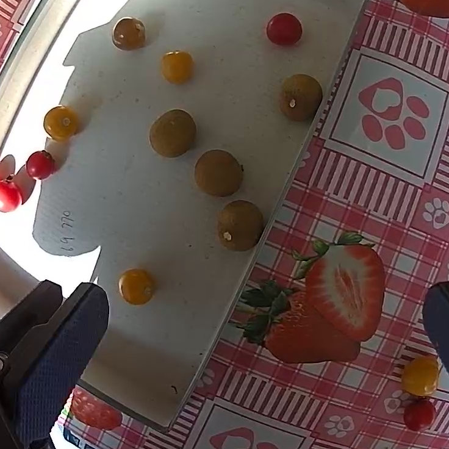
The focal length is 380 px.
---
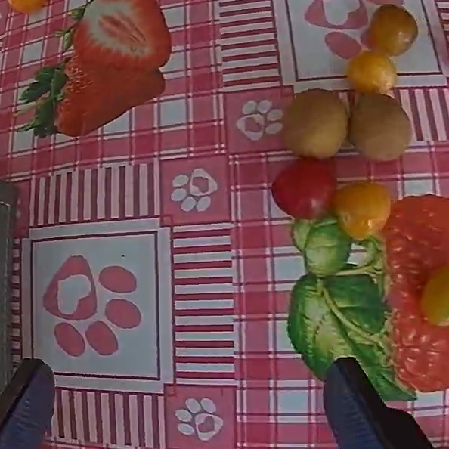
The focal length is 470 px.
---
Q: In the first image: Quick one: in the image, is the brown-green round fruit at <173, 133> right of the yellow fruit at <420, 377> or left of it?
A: left
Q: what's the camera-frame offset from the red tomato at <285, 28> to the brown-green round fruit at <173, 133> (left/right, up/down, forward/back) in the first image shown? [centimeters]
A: left by 6.4 cm, down by 6.6 cm, back by 0.9 cm
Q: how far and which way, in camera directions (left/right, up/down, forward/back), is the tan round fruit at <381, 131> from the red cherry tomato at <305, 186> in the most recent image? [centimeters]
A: right by 2.8 cm, up by 2.0 cm, back by 0.8 cm
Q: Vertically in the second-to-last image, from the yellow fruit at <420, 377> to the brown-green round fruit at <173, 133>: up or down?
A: up
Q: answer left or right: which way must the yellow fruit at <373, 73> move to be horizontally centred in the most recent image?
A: left
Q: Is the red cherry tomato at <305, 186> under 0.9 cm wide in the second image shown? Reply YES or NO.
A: NO
